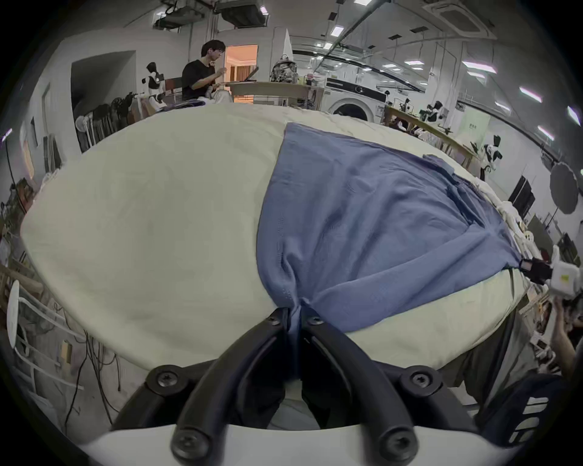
[INFO] camera depth of the surface at 324,132 (cm): 37.9
[INFO] measured depth of the surface at 195,97 (cm): 114.2
[INFO] depth reading for the surface at 182,143 (cm): 26.9
